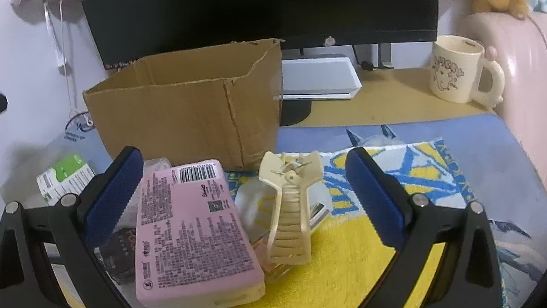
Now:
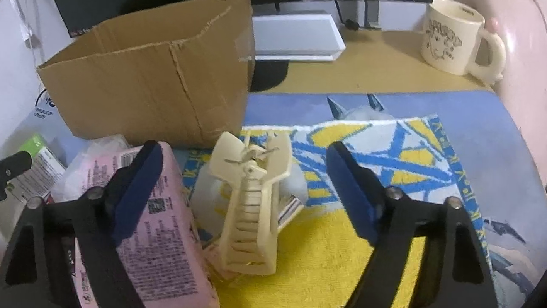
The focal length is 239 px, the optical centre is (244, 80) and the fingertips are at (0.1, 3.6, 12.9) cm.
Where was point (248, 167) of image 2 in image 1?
[289, 175]
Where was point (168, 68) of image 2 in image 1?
[221, 100]
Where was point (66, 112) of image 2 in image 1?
[107, 135]
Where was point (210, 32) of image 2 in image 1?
[254, 72]
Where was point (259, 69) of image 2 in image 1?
[286, 107]
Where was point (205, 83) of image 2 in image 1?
[249, 114]
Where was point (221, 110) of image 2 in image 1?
[260, 137]
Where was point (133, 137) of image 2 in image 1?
[176, 160]
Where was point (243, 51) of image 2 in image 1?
[276, 91]
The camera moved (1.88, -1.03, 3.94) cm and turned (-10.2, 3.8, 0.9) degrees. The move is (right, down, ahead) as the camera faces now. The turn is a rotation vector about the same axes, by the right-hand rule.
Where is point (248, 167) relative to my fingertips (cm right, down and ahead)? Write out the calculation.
Same point in image 1: (289, 175)
Lens distortion: too large to triangulate
Depth ≈ 12.0 cm
Right of the camera ≈ 0.2 cm
Down from the camera ≈ 4.6 cm
From the fingertips = (right, down, depth) - fingertips = (0.2, 4.6, 12.0) - (0.1, 3.6, 12.9) = (0.1, 1.0, -0.9) cm
Between the fingers? yes
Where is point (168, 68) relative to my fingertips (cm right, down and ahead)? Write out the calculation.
Same point in image 1: (221, 100)
Lens distortion: small
Without the rotation = (221, 100) rotated by (10.2, -3.8, -0.9) degrees = (205, 58)
Disparity in x = 205 - 168 = 37 px
Pixels from centre = 205 - 244 = -39 px
Depth = (focal length · move right - pixels from centre · move ahead) / disparity = (239 · 1.88 - (-39) · 3.94) / 37 = (449.32 - (-153.66)) / 37 = 602.98 / 37 = 16.3 cm
Right of the camera = (x - centre x) · depth / focal length = (168 - 244) · 16.3 / 239 = -5.2 cm
Down from the camera = (y - centre y) · depth / focal length = (68 - 80) · 16.3 / 239 = -0.8 cm
From the fingertips = (right, down, depth) - fingertips = (-5.2, -0.8, 16.3) - (0.1, 3.6, 12.9) = (-5.3, -4.4, 3.4) cm
Between the fingers? no
